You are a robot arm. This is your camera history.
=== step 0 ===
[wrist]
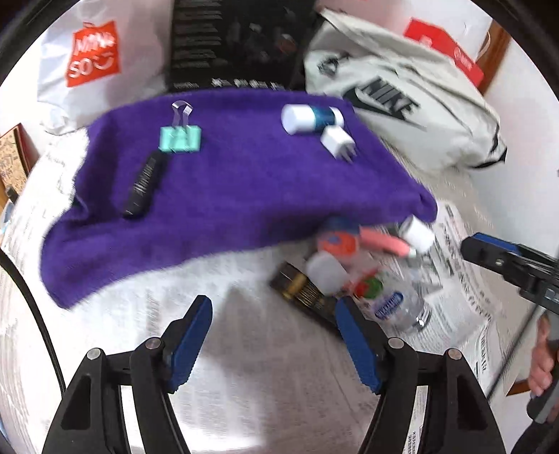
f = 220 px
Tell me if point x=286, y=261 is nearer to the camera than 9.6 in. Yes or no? yes
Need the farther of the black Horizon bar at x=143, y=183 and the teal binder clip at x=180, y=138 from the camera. The teal binder clip is the farther one.
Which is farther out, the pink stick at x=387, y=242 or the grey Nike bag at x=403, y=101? Looks like the grey Nike bag.
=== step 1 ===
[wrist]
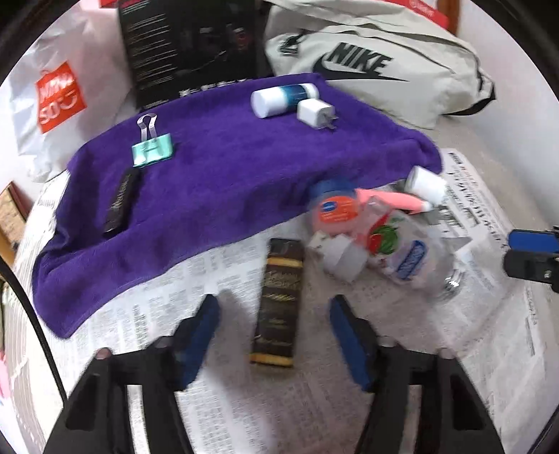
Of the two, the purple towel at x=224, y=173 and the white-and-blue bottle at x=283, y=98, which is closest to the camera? The purple towel, by the look of it.
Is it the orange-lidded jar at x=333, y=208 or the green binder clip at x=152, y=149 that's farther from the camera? The more distant is the green binder clip.
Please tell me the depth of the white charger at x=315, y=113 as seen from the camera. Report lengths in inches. Roughly 8.3 in from the viewpoint.
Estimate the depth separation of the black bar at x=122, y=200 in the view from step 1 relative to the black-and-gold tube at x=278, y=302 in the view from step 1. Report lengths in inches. Depth difference is 1.5 in.
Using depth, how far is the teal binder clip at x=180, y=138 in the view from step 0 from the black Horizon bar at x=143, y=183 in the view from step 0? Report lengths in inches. Roughly 2.7 in.
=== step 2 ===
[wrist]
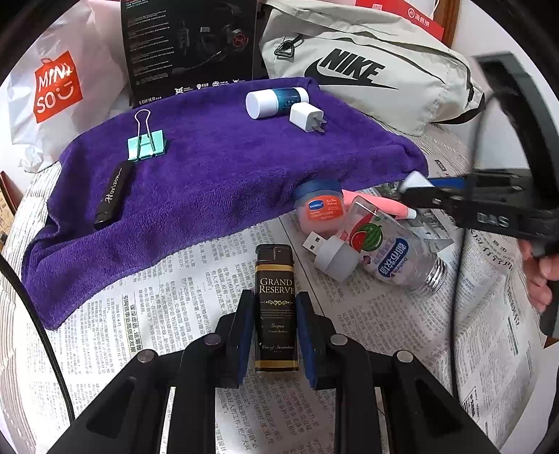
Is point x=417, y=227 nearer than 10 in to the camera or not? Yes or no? yes
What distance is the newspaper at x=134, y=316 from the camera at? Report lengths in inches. The newspaper at x=134, y=316 sits about 4.2 in away.
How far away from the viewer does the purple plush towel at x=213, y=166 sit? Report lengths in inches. Close to 7.3 in.
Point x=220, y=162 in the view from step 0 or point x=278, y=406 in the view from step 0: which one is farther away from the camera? Point x=220, y=162 in the view from step 0 sits farther back.
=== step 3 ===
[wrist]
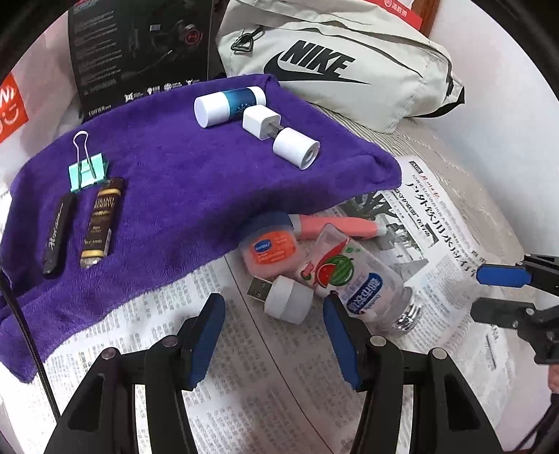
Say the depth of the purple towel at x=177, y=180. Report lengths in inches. 6.4 in or so.
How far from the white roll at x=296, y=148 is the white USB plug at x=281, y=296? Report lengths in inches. Close to 4.8 in.
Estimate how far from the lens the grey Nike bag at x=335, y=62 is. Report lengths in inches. 8.9 in or so.
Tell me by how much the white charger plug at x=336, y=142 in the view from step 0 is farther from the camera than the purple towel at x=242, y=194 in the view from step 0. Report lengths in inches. My estimate is 1.8 in.
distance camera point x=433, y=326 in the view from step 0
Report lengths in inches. Maybe 6.2 in.
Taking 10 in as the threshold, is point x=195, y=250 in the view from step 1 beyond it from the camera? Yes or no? no
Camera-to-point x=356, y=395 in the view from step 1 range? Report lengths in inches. Its depth is about 3.4 in.
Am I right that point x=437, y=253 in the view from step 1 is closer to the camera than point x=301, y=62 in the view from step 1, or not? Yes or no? yes
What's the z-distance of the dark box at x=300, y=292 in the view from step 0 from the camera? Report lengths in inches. It's 5.7 in away.
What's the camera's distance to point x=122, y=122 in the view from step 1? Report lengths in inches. About 8.1 in from the camera.
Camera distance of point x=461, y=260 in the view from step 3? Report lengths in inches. It's 6.8 in away.
